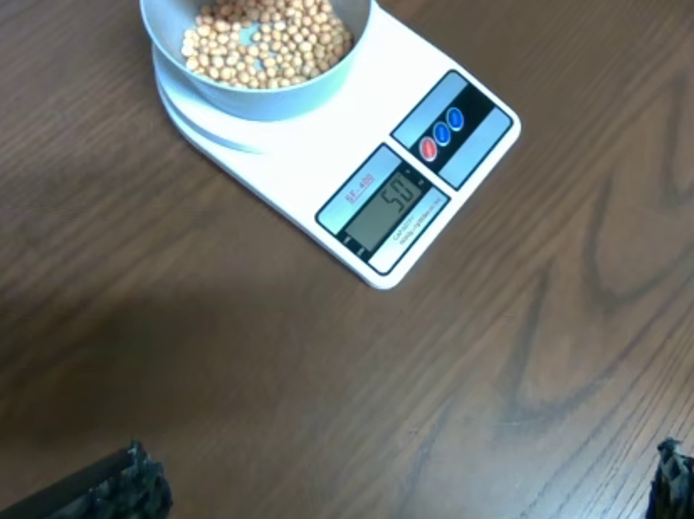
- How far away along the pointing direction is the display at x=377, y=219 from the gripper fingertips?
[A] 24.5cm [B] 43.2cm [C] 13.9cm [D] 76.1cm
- [A]
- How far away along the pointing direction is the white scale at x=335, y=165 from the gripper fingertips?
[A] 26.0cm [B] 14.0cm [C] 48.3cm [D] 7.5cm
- [A]
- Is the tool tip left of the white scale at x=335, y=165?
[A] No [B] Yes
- [A]
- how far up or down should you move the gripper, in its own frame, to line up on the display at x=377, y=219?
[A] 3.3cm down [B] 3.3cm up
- [A]
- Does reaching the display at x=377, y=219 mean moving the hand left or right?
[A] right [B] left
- [B]
